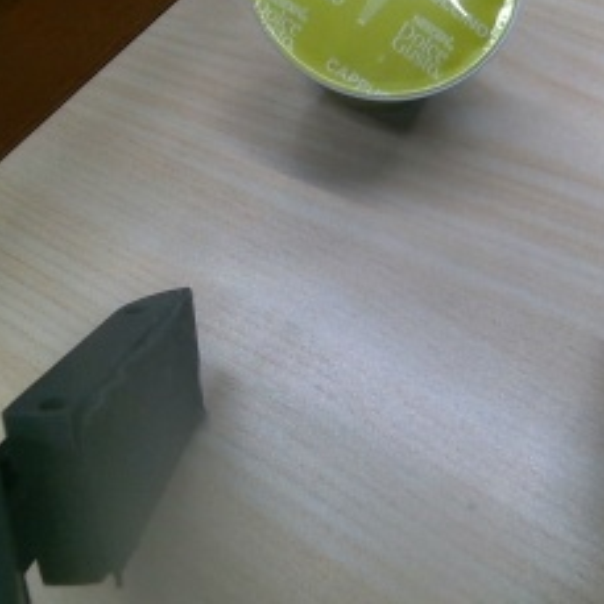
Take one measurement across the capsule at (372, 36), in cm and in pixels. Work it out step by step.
Physical span ≈ 4.3 cm
Edges: (270, 36), (505, 36)
Apparent span = 505 − 270 = 235 px
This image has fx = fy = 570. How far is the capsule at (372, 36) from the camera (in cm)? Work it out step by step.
Distance from the camera = focal length × physical span / apparent span = 570 × 4.3 / 235 = 10.4 cm
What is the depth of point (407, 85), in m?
0.10
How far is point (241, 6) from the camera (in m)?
0.15
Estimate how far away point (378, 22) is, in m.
0.10
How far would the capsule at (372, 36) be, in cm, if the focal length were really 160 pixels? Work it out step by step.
Distance from the camera = focal length × physical span / apparent span = 160 × 4.3 / 235 = 2.9 cm
